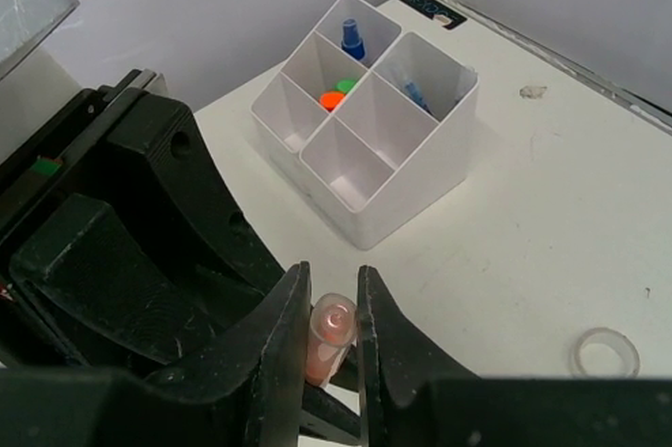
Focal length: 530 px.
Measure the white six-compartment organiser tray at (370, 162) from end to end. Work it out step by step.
True size: about 21.4 cm
Opposite edges: (293, 55), (449, 188)
Apparent size = sqrt((449 - 293)^2 + (188 - 55)^2) = 205 px
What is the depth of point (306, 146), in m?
0.505
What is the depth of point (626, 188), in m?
0.505
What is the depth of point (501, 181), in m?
0.527
